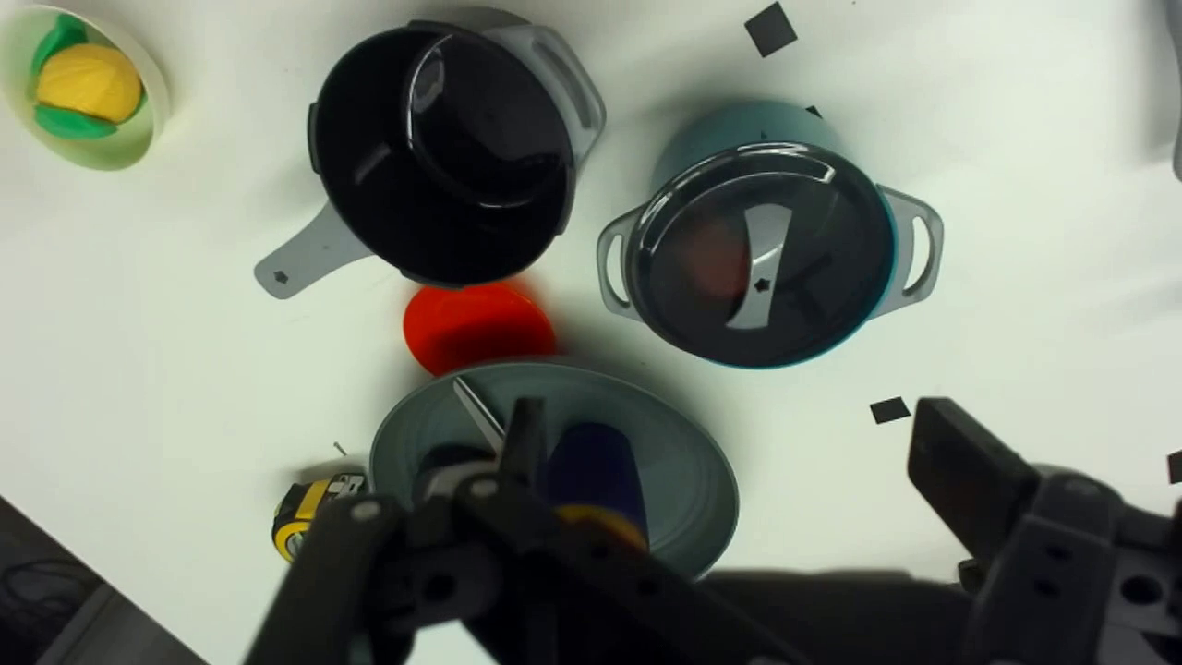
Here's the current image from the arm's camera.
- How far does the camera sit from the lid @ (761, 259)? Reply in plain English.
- The lid @ (761, 259) sits 286 mm from the camera.
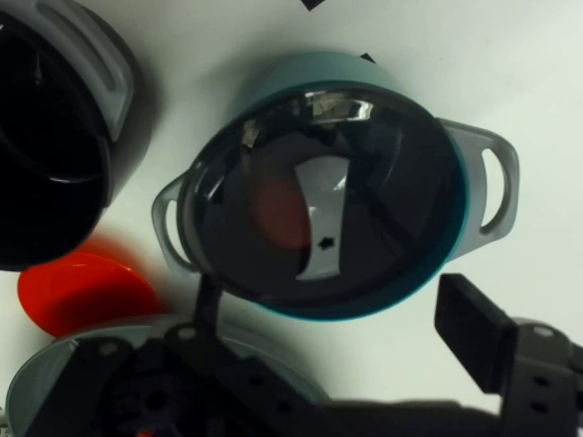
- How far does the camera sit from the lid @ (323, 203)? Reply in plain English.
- The lid @ (323, 203) sits 185 mm from the camera.
